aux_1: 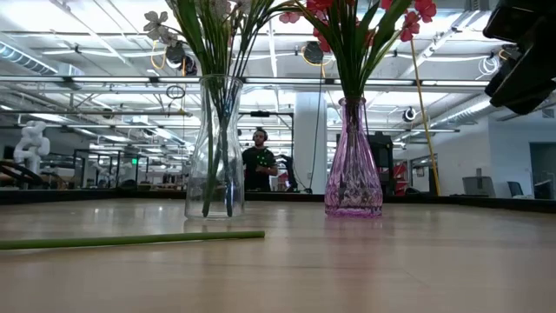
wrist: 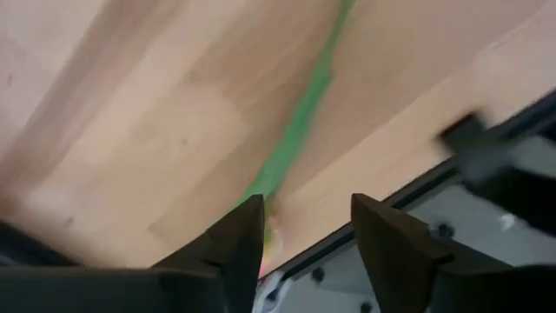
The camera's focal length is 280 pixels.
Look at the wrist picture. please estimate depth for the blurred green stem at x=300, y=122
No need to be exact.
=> 16 centimetres
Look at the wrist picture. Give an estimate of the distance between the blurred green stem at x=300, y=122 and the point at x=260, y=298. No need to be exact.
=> 14 centimetres
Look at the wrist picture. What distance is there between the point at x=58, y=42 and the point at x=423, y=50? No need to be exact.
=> 19 centimetres
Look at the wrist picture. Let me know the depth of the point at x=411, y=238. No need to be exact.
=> 7 centimetres
